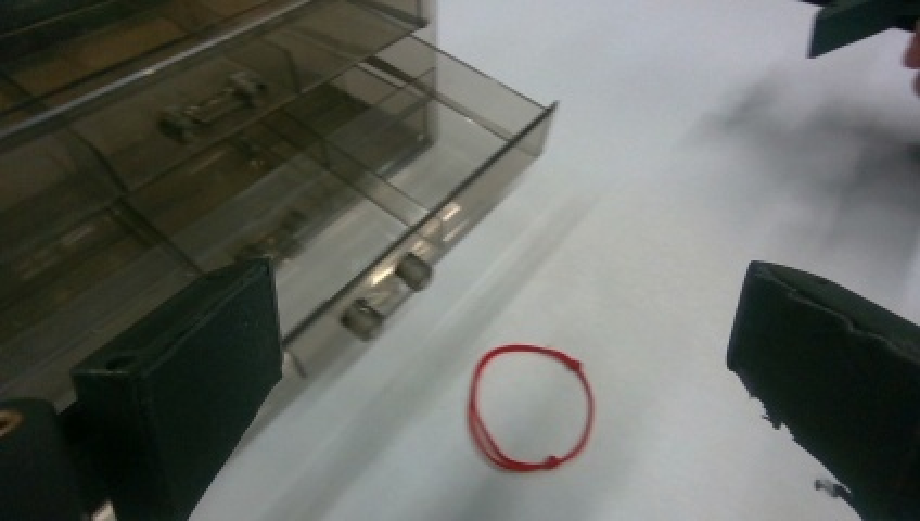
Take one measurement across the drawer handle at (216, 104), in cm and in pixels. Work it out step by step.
Actual size ≈ 3.7 cm
Edge pixels: (165, 131), (263, 81)
Size in the image = √((263 − 165)² + (131 − 81)²) = 110 px
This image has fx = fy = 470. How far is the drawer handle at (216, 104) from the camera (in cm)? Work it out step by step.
Distance from the camera = focal length × actual size ÷ size in the image = 470 × 3.7 ÷ 110 = 15.8 cm
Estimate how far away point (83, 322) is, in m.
0.160
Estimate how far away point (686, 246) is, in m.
0.238
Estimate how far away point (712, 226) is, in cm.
24.7
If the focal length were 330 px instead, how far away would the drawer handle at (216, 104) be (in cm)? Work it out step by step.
Distance from the camera = focal length × actual size ÷ size in the image = 330 × 3.7 ÷ 110 = 11.1 cm
